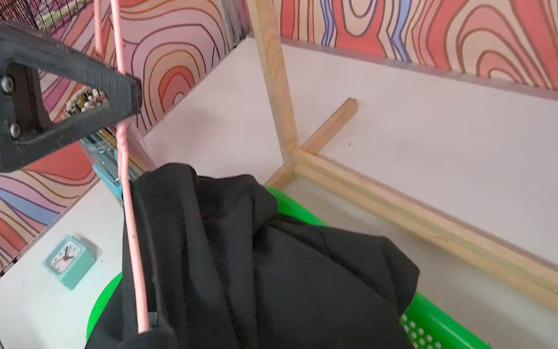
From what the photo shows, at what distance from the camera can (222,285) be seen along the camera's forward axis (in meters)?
0.288

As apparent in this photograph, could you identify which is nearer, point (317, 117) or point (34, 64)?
point (34, 64)

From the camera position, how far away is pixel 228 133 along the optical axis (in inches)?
27.01

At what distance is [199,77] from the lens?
2.860ft

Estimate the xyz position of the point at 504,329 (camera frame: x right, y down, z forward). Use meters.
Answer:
(0.206, 0.141, 0.441)

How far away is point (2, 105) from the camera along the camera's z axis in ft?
0.540

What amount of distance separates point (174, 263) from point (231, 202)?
10.4 cm

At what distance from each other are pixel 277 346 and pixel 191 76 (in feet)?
2.251

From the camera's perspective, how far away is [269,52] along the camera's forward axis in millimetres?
447

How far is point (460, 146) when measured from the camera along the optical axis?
0.594 m

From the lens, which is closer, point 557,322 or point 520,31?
point 557,322

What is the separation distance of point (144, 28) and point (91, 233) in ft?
1.230

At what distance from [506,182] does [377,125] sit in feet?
0.554

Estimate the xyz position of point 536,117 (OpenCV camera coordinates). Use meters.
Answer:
(0.306, -0.062, 0.606)

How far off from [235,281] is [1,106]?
194mm

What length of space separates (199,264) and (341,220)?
0.279 meters

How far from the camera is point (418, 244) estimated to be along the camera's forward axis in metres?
0.506

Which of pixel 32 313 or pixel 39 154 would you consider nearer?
pixel 39 154

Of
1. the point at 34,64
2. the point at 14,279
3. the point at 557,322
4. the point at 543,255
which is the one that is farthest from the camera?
the point at 14,279

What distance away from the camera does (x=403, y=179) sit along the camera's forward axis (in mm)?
571

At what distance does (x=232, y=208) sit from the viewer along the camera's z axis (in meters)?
0.374

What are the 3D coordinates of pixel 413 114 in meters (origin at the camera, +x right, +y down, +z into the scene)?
(0.178, -0.077, 0.643)

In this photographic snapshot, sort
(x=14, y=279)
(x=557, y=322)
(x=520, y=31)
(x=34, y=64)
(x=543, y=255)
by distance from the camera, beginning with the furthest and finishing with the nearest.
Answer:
(x=520, y=31), (x=14, y=279), (x=543, y=255), (x=557, y=322), (x=34, y=64)
